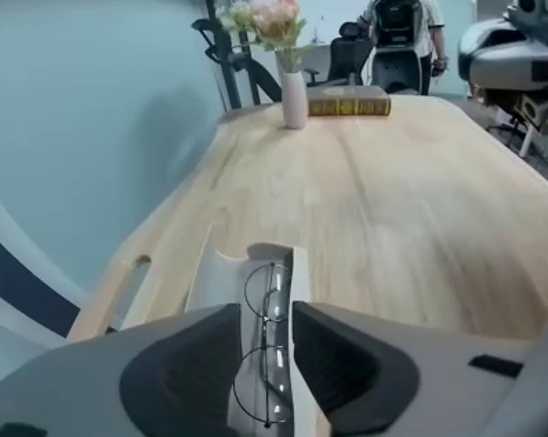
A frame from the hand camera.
Prompt: So is the point at 258,254 further from the camera than 10cm, would you say? Return a boolean.
Response: True

Prompt: Distance of the point at 91,124 from the lens? Give it in cm. Reply in plain English.
Response: It's about 44.8cm away.

Prompt: Which is at a greater distance from the camera, the point at 268,225 or the point at 406,309? Reply in plain English.
Response: I think the point at 268,225.

Prompt: What is the distance between the camera and the point at 170,174? Give it in cm. Reply in plain English.
Response: It's roughly 84.4cm from the lens.

Prompt: Can you tell how far the point at 363,248 is from the camera? Give it in cm. Reply in plain English.
Response: Around 20.8cm.

Prompt: Looking at this photo, what's the depth of the point at 257,338? Give it in cm. Reply in plain English.
Response: About 15.8cm.

